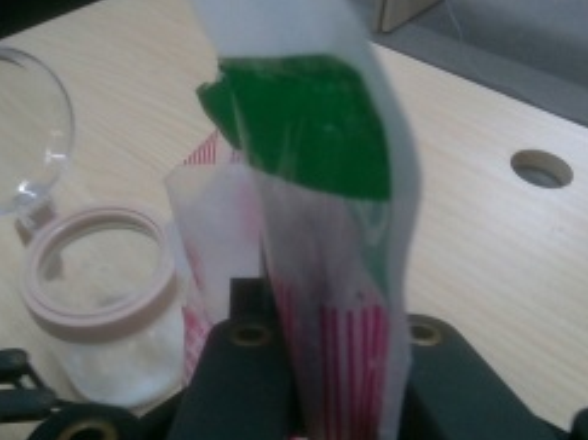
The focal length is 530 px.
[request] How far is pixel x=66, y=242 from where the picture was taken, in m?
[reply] Roughly 0.268 m.
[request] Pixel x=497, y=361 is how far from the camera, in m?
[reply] About 0.329 m from the camera.
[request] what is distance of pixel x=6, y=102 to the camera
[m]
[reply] 0.242 m or so.
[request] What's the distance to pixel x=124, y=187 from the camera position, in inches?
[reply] 16.3 in from the camera.
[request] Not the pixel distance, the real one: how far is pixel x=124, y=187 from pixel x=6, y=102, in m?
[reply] Just about 0.174 m.
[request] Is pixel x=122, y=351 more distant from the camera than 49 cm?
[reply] No
